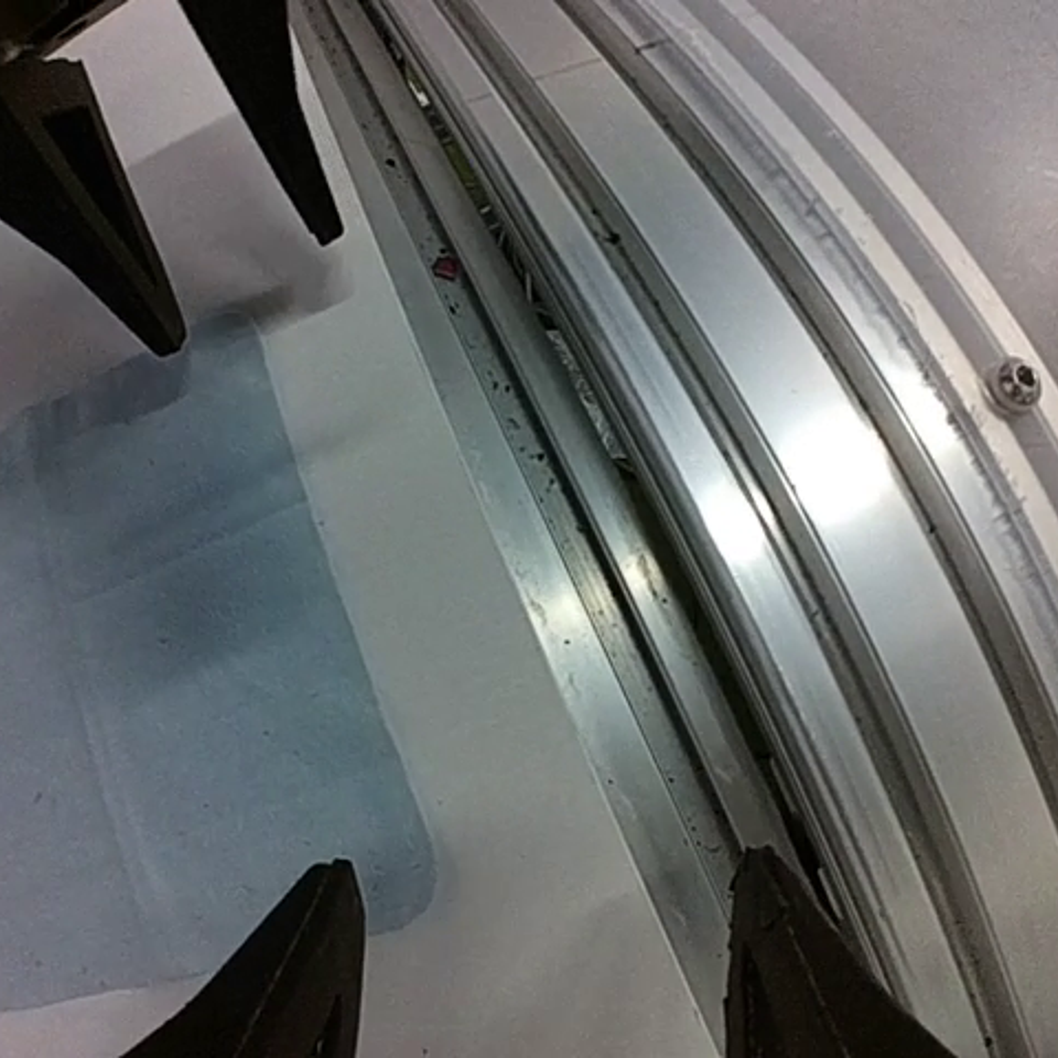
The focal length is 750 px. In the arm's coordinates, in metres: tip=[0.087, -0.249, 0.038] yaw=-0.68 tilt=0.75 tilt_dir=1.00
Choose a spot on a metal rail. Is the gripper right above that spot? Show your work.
Metal rail: pixel (765, 508)
Going straight down, the gripper lands at: (542, 862)
Offset right in the image ~ 0.042 m
Offset up in the image ~ 0.065 m
Image right, in the arm's axes = (cos(yaw), sin(yaw)) = (cos(-0.68), sin(-0.68)) = (0.778, -0.629)
Image up, in the arm's axes = (-sin(yaw), cos(yaw)) = (0.629, 0.778)
Move = offset right * image right + offset up * image up = 0.042 * (0.778, -0.629) + 0.065 * (0.629, 0.778) = (0.074, 0.024) m
Goal = tip + move = (0.087, -0.249) + (0.074, 0.024) = (0.161, -0.225) m
Length of the move = sqrt(0.074**2 + 0.024**2) = 0.078 m
Lined up (within 0.02 m)? 0.078 >= 0.02, so no
